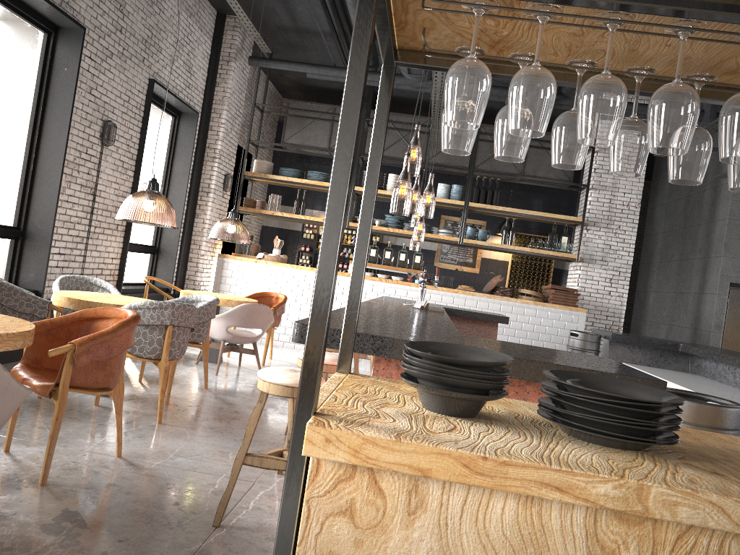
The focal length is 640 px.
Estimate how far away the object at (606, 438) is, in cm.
145.9
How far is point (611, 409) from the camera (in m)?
1.44
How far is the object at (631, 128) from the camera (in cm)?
163.5
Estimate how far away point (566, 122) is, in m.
1.60
